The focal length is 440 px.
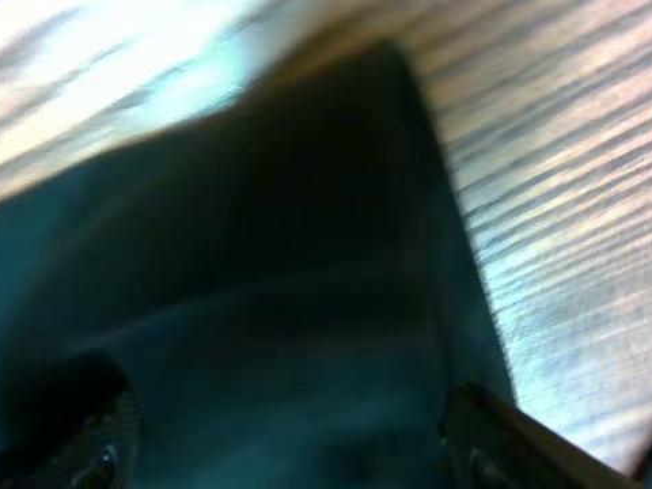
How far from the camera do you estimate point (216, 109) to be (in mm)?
89

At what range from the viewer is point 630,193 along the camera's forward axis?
3.99 inches

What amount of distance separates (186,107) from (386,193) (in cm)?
4.6

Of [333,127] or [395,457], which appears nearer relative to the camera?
[333,127]

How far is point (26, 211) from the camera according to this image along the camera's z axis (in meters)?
0.095

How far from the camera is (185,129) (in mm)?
90

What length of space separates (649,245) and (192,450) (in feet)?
0.419

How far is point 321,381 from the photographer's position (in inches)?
4.58

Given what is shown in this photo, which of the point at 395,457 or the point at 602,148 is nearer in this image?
the point at 602,148

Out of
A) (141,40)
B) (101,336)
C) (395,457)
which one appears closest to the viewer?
(141,40)

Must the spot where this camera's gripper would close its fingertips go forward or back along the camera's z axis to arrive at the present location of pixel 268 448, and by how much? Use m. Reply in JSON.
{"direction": "forward", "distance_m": 0.029}

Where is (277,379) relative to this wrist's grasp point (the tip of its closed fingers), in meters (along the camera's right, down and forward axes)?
(-0.005, 0.001, 0.021)

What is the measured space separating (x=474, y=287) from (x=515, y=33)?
5.6 centimetres

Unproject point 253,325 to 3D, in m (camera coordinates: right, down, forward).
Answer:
(-0.018, 0.020, 0.109)

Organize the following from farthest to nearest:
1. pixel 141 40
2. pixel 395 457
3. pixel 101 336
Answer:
pixel 395 457 > pixel 101 336 > pixel 141 40

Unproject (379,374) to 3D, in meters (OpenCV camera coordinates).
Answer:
(0.014, 0.034, 0.117)

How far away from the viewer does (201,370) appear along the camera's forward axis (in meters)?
0.113

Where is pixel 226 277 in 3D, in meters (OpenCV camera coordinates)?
(-0.024, 0.008, 0.104)

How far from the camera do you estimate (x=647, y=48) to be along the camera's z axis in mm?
88

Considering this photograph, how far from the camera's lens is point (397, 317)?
4.37 inches

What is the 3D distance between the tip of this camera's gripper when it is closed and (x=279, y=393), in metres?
0.023

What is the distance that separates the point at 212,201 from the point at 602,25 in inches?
3.30

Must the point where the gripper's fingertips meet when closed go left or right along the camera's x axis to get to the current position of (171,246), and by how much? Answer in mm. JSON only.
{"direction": "left", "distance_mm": 28}

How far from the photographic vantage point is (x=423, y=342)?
0.376 feet

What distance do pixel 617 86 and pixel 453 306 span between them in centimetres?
5.7

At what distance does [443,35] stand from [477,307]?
6.4cm

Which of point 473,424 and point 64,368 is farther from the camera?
point 64,368
